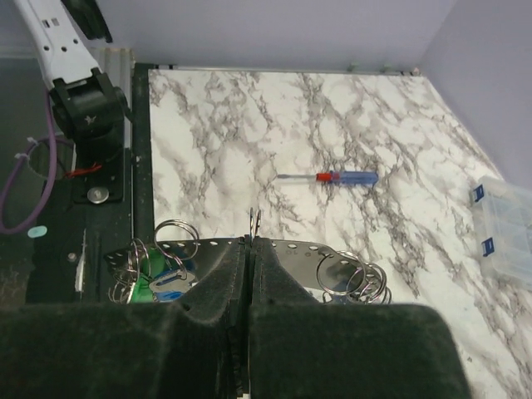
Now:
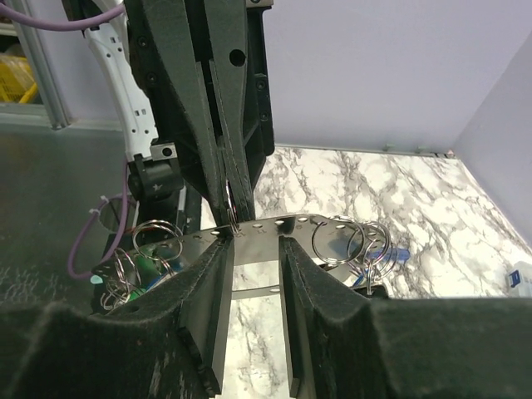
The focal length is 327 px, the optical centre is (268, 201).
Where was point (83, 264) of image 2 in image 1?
[16, 217]
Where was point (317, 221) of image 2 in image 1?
moved
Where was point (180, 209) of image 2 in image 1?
[127, 146]
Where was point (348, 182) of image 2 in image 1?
[312, 106]
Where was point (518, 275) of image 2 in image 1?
[482, 189]
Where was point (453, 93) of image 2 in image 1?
[421, 0]
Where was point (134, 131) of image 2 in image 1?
[47, 49]
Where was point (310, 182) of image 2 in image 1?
[271, 108]
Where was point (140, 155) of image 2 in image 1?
[60, 79]
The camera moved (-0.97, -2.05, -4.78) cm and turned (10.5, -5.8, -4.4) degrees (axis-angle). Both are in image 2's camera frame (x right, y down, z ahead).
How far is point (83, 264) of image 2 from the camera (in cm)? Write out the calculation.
In image 1: (16, 217)
Lens distortion: small
Corrected for the turn = (16, 217) rotated by (-10.5, 5.8, 4.4) degrees = (58, 258)
Parallax in x = 58 - 83 = -25 px
Pixels from centre = 58 - 268 = -210 px
Depth = (focal length × move right - pixels from centre × move ahead) / parallax = (327 × (-0.97) - (-210) × (-4.78)) / (-25) = (-317.19 - 1003.8) / (-25) = -1320.99 / (-25) = 52.8 cm
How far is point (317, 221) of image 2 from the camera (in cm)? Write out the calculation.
In image 1: it moved, so can't triangulate
Depth ≈ 14.3 cm
